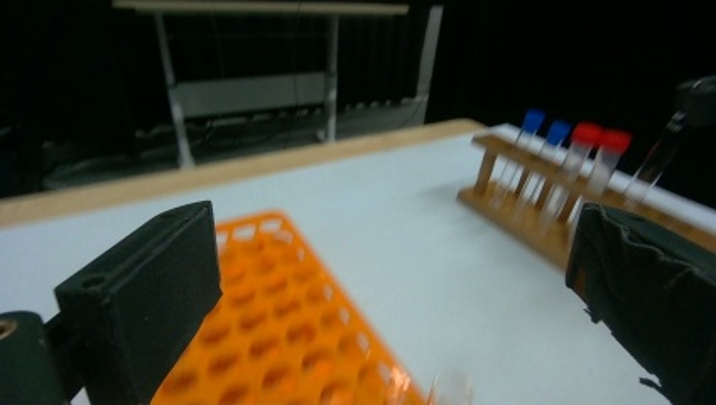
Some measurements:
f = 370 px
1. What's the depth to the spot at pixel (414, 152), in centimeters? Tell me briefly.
56.8 cm, roughly.
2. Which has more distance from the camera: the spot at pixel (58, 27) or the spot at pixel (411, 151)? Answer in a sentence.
That's the spot at pixel (58, 27).
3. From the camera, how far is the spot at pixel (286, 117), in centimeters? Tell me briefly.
About 237.6 cm from the camera.
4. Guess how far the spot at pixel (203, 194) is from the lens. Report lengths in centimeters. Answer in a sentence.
Its depth is about 42.5 cm.
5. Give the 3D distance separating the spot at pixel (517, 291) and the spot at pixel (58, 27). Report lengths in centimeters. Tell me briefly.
~173.4 cm
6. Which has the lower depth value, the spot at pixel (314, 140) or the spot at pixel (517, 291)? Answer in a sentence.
The spot at pixel (517, 291) is closest.
